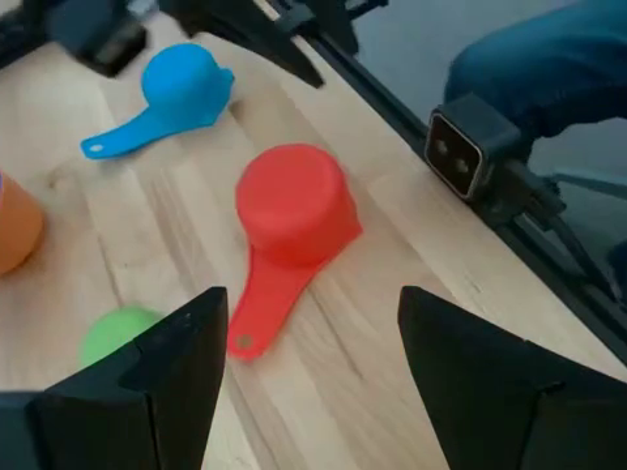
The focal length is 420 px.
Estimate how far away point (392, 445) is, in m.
0.218
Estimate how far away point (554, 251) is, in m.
0.239
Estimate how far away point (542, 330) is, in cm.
22.6
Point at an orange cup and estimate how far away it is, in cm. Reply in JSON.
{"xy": [21, 229], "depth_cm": 32.5}
